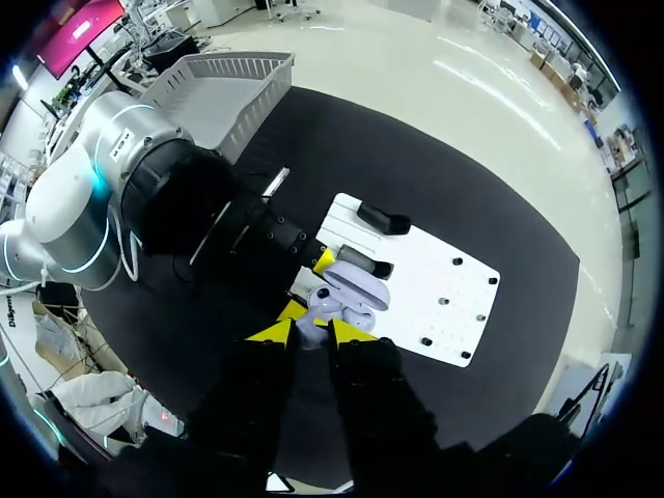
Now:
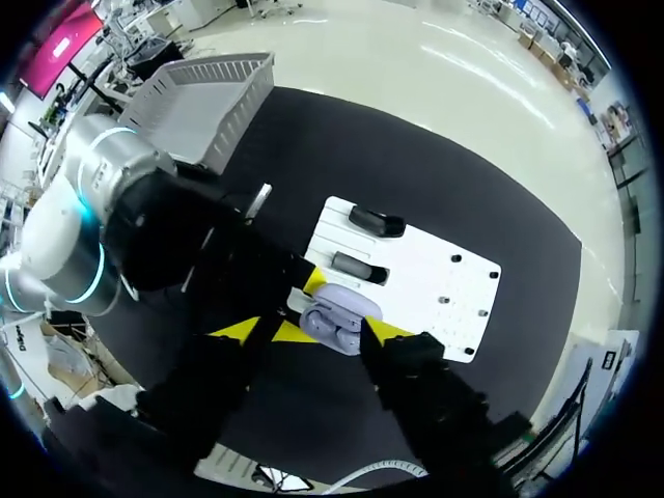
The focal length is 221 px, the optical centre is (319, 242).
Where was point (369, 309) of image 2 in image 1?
[381, 292]
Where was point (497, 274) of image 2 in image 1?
[496, 280]
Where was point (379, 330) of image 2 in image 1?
moved
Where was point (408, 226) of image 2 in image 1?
[412, 227]
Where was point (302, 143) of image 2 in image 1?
[315, 141]
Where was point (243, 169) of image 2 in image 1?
[256, 161]
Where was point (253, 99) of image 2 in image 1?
[271, 95]
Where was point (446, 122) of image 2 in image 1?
[454, 133]
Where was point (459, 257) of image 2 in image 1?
[460, 261]
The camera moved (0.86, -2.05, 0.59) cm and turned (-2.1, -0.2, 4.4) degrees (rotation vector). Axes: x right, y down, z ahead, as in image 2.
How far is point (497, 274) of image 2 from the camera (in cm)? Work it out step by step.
In image 1: (496, 280)
Lens distortion: too large to triangulate
Depth ≈ 24.8 cm
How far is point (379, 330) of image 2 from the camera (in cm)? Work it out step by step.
In image 1: it moved, so can't triangulate
Depth ≈ 9.7 cm
